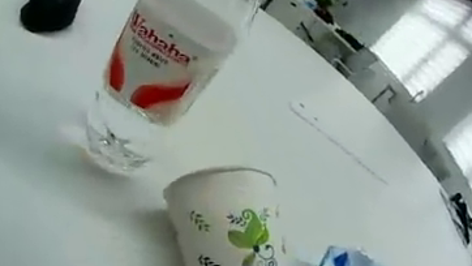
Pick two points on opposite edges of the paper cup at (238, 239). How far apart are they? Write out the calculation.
Actual size ≈ 5.9 cm
Edges: (181, 252), (281, 231)
Apparent size = √((281 - 181)² + (252 - 231)²) = 102 px
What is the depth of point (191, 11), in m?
0.110
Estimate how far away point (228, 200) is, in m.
0.147
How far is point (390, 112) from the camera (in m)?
1.590
